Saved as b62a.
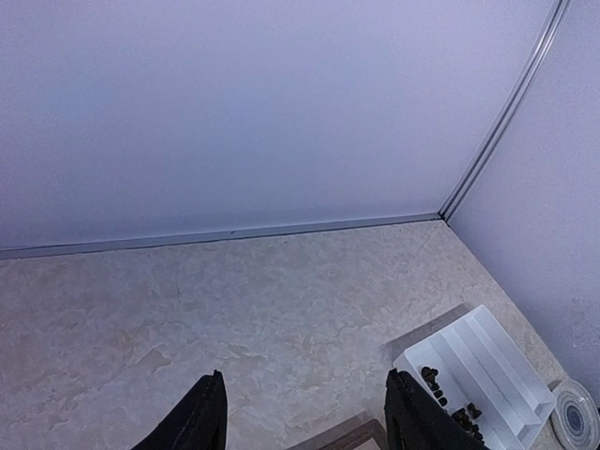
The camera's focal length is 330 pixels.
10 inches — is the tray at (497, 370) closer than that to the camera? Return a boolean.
false

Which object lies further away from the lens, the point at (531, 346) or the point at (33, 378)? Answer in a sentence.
The point at (531, 346) is farther.

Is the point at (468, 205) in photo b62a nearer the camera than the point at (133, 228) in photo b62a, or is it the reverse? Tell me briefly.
The point at (133, 228) in photo b62a.

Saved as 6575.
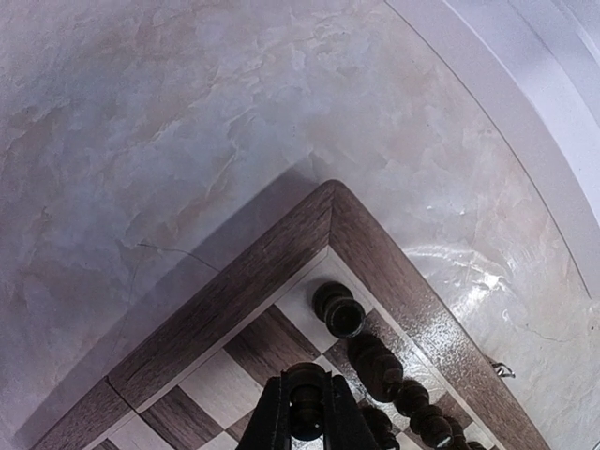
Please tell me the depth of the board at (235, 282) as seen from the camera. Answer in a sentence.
It's roughly 5.2 inches from the lens.

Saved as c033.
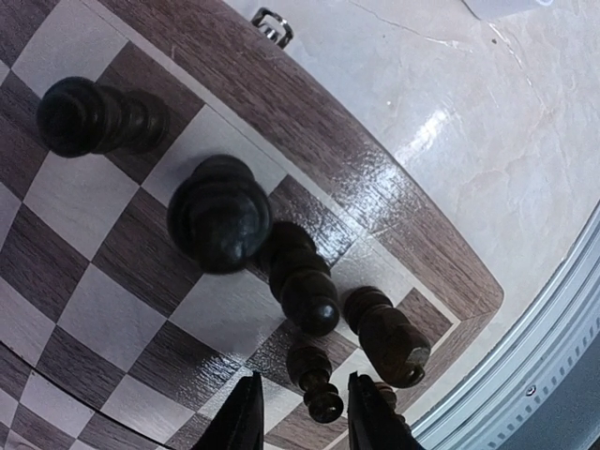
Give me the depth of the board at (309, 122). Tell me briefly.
Roughly 3.6 inches from the viewpoint.

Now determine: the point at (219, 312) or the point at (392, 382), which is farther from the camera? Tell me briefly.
Probably the point at (219, 312).

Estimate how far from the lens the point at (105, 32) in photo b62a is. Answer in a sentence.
It's roughly 11.4 inches from the lens.

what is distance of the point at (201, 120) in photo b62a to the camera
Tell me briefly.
Looks like 17.1 inches.

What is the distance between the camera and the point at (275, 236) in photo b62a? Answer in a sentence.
The depth is 23.9 inches.

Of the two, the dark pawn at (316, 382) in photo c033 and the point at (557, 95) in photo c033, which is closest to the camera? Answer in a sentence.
It looks like the dark pawn at (316, 382) in photo c033 is nearer.

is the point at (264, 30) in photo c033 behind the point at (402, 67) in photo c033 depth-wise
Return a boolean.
false

